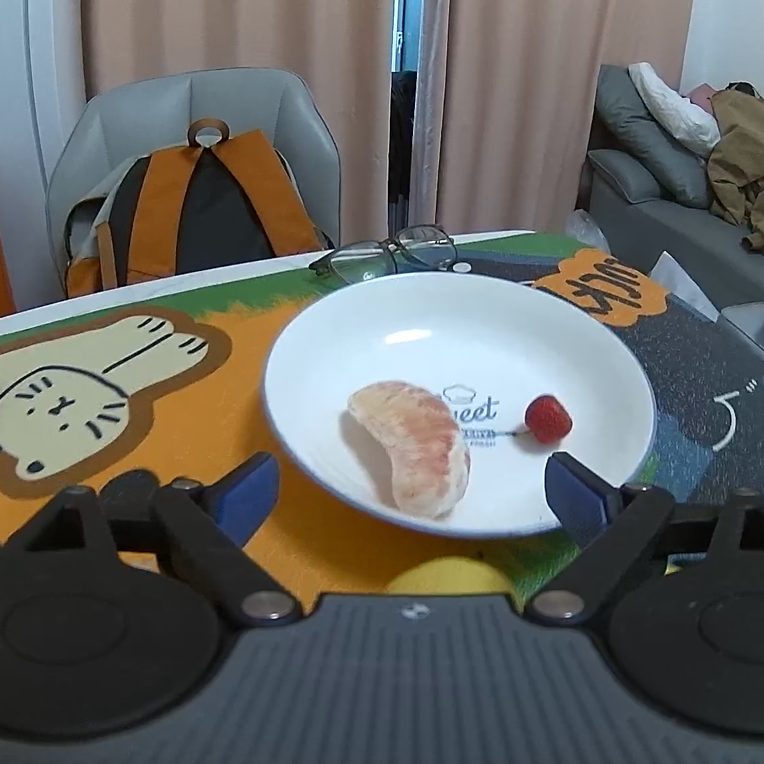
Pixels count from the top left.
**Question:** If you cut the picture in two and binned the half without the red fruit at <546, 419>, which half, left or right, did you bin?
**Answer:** left

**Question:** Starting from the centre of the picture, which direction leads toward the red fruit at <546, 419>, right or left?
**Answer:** right

